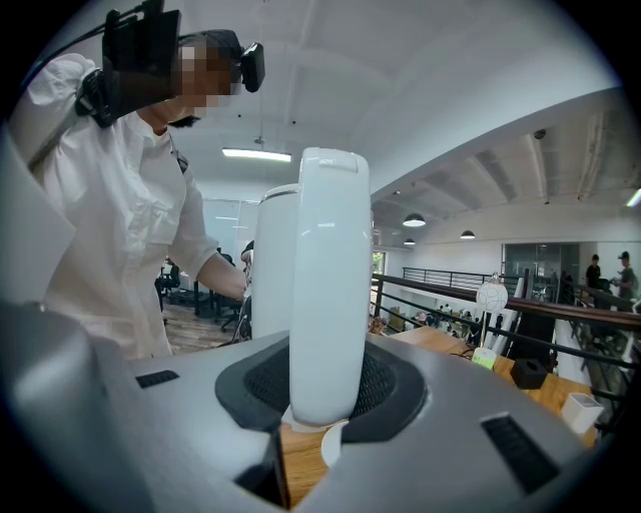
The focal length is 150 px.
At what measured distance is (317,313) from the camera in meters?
0.064

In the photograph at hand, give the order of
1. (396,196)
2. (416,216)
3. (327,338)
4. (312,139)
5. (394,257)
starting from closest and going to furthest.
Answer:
(327,338), (312,139), (416,216), (396,196), (394,257)

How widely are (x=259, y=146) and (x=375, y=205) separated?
399.7cm

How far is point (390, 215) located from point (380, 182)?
163.08 inches

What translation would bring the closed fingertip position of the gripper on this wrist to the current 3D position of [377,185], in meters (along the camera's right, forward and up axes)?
(0.800, 1.863, 1.062)

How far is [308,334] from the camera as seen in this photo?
6.3 centimetres

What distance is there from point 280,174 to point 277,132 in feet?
3.436

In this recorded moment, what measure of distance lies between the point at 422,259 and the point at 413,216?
12.411 feet

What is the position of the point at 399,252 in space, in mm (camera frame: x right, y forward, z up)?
(3749, 6821, 169)

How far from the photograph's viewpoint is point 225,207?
120.92 inches

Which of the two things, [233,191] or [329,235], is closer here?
[329,235]

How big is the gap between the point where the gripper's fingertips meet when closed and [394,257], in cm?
760.8

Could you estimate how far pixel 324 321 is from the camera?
0.209 feet

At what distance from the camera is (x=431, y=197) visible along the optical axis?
3932 mm

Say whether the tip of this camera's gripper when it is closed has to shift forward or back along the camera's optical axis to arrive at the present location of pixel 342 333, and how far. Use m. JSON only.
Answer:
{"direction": "back", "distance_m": 0.043}

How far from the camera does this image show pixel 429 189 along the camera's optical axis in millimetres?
3590

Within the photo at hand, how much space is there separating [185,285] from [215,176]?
2.673m

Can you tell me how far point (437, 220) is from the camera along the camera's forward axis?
5146 mm

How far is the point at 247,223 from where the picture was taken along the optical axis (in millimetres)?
3225

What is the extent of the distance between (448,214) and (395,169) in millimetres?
4970

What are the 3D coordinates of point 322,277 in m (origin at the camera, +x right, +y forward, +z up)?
(0.000, 0.065, -0.009)

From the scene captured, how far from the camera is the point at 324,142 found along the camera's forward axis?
9.091 ft

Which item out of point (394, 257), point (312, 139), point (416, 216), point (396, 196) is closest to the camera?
point (312, 139)

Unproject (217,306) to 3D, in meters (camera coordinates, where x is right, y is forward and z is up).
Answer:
(-1.717, 2.152, -0.823)

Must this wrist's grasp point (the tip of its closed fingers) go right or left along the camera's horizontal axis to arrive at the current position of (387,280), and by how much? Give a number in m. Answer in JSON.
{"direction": "right", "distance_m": 0.794}

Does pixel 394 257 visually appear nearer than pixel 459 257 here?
No

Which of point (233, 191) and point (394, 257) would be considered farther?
point (394, 257)
